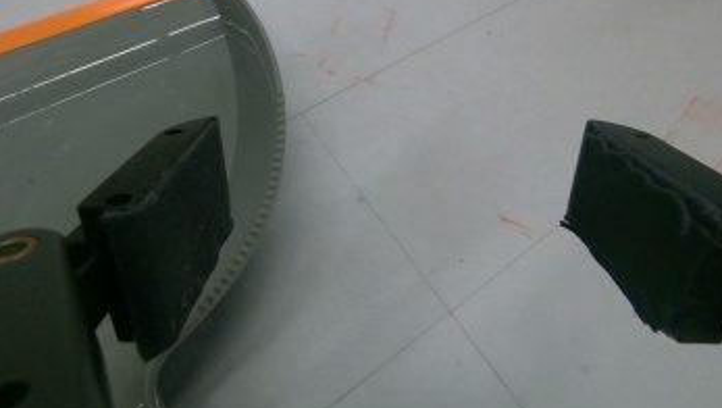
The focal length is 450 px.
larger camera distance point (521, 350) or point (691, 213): Point (521, 350).
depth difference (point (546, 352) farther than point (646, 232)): 7.0 cm.
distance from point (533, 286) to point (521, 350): 2.3 cm.
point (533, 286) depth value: 15.7 cm.
